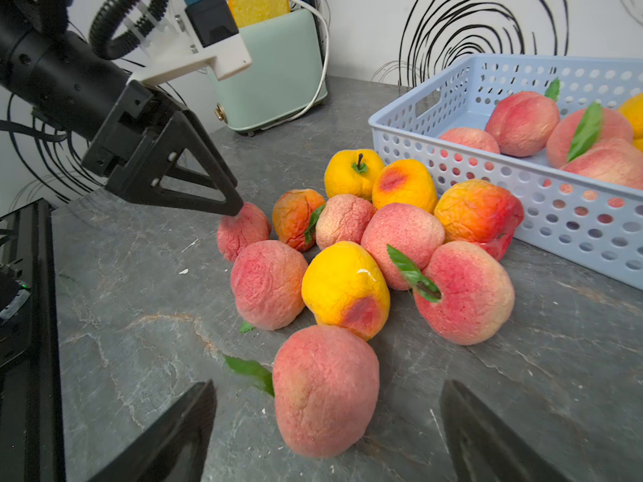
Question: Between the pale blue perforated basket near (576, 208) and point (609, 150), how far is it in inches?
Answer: 2.6 inches.

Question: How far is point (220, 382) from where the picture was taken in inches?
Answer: 9.1 inches.

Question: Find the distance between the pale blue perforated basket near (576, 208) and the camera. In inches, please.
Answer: 8.3 inches.

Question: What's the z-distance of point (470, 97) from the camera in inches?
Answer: 17.6 inches.

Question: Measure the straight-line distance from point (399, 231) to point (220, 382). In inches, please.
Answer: 7.5 inches.

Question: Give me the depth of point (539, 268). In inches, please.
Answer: 9.5 inches.

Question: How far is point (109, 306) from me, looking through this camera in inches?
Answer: 12.5 inches.

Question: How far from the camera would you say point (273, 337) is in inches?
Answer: 9.9 inches.

